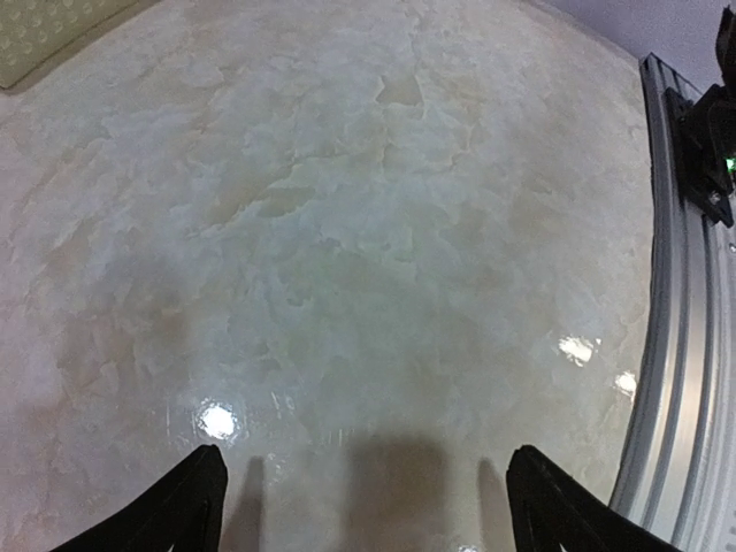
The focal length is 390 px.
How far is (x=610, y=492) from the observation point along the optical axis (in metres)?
0.134

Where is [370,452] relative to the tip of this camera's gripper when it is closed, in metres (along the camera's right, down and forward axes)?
(0.002, 0.014, 0.040)

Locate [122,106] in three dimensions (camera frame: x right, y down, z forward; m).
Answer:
(-0.145, -0.098, 0.190)

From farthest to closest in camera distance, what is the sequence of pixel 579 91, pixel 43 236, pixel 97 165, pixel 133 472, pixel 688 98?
pixel 688 98
pixel 579 91
pixel 97 165
pixel 43 236
pixel 133 472

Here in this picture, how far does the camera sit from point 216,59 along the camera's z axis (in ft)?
0.718

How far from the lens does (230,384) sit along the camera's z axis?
0.136m

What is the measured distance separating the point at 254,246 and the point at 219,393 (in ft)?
0.208

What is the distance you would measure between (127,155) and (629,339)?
11.08 inches

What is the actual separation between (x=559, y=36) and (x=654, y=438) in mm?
381

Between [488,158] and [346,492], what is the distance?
185mm

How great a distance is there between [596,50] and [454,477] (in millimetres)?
441

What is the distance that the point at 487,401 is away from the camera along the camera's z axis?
5.81 inches

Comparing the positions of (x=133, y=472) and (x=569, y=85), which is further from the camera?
(x=569, y=85)

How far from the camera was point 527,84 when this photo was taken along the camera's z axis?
0.261 meters

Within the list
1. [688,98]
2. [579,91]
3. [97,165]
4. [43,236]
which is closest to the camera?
[43,236]

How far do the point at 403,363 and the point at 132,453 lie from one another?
0.111 metres

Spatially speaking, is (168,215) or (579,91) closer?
(168,215)

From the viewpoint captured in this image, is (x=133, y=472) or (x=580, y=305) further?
(x=580, y=305)

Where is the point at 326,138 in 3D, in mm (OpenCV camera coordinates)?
(-21, -69, 197)

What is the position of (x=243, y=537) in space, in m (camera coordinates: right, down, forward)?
(-0.043, 0.094, 0.111)

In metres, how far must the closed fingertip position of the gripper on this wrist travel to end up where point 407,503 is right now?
0.049

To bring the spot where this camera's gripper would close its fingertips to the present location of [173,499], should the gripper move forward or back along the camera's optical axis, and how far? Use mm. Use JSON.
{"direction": "back", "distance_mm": 28}

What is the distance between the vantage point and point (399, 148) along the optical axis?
0.202 m

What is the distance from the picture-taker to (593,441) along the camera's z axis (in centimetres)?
14.5

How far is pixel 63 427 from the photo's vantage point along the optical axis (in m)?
0.114

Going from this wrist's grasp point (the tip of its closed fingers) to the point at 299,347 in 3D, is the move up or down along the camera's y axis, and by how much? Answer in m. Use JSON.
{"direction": "up", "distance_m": 0.023}

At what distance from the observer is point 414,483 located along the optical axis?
0.129 meters
